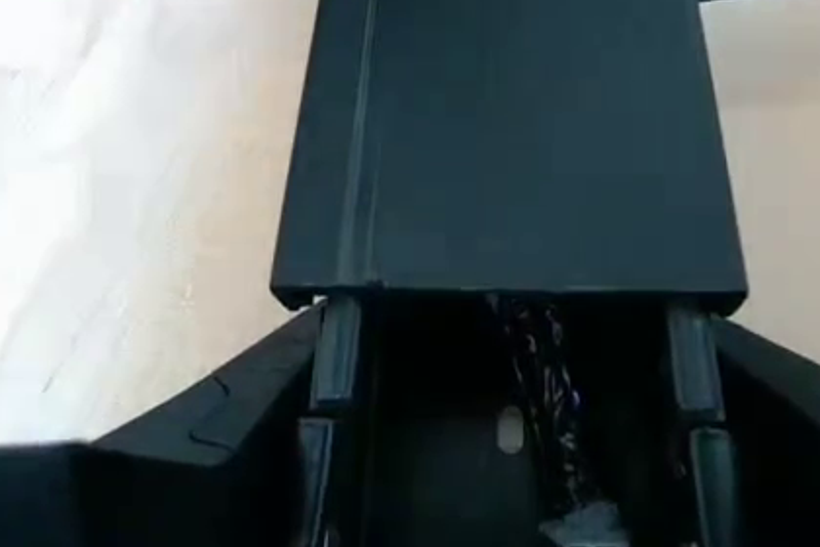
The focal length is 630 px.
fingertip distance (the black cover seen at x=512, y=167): 3.3 cm
